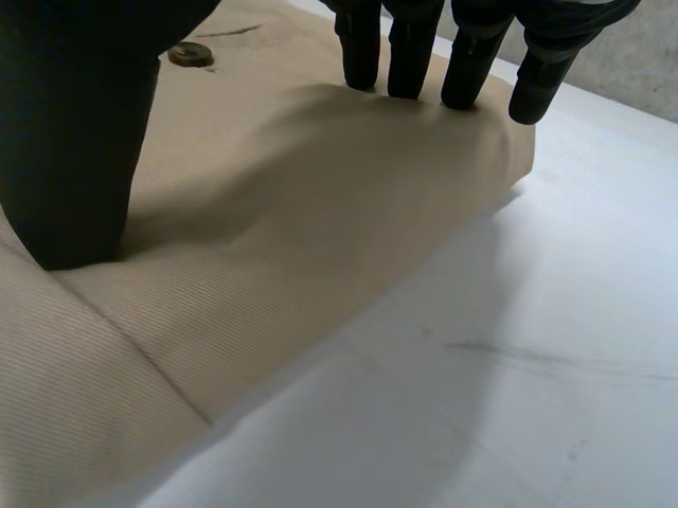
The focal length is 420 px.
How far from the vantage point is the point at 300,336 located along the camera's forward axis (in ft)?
0.328

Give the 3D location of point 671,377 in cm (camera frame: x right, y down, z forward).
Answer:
(11.6, 4.4, 14.3)

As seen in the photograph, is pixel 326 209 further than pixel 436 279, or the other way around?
pixel 436 279

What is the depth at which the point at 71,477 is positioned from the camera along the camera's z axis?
0.238 feet

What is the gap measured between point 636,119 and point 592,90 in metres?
0.092

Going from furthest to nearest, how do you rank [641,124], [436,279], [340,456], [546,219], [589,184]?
1. [641,124]
2. [589,184]
3. [546,219]
4. [436,279]
5. [340,456]

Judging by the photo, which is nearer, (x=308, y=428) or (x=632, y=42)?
(x=308, y=428)

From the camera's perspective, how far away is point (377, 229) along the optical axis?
12.0cm

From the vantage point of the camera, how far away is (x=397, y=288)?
148mm

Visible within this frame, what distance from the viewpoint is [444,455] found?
0.343ft

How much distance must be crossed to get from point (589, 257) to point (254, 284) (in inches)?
6.57

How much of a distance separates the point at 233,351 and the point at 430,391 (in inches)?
2.37

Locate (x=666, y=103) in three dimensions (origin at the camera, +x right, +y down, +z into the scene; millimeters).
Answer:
(380, -169, 474)

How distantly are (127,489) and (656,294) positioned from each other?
0.679 feet

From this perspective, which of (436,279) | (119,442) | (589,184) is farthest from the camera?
(589,184)

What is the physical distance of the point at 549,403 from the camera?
0.124 meters

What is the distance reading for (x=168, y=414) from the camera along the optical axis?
0.081 m

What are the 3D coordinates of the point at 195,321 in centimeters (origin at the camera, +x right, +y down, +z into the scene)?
(-2.9, 1.5, 8.7)

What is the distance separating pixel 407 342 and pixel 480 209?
0.084 metres

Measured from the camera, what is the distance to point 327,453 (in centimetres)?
9.9

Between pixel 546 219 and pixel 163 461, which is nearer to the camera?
pixel 163 461

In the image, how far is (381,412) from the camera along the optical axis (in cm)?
11.1

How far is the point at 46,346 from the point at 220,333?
0.032 metres
